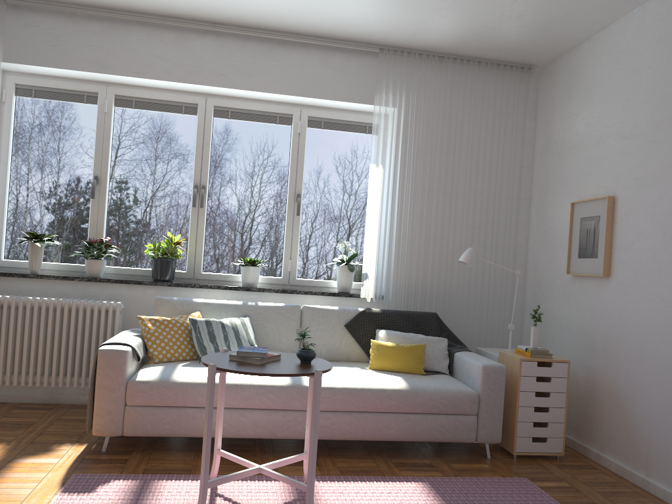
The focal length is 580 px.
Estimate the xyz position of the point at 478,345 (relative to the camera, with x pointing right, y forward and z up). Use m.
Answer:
(1.16, 4.72, -0.68)

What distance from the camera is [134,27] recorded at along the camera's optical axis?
171 inches

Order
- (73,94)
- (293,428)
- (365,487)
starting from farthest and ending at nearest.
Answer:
(73,94)
(293,428)
(365,487)

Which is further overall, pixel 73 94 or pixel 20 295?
pixel 73 94

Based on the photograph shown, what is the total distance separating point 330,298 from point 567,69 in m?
2.53

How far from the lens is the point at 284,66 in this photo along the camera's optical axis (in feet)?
14.9

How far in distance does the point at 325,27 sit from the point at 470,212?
71.9 inches

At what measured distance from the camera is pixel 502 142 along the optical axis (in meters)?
4.73

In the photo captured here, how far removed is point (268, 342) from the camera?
411 centimetres

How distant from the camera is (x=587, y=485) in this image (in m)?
3.29

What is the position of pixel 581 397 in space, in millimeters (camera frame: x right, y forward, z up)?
(1680, 3988, -927)

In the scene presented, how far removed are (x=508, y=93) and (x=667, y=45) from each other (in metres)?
1.46

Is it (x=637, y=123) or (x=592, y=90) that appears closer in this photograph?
(x=637, y=123)

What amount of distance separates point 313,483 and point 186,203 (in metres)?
2.80

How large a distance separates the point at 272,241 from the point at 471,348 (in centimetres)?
183

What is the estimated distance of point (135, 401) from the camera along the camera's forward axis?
3.26m

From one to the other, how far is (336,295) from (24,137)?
8.81ft

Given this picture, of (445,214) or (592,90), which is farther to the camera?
(445,214)

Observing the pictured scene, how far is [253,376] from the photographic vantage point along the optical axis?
3.48 metres

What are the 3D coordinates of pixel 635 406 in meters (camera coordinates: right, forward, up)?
(1.78, 3.45, -0.86)

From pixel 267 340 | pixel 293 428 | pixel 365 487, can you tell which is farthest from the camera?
pixel 267 340

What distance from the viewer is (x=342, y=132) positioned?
487cm

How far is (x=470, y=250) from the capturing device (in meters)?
4.24
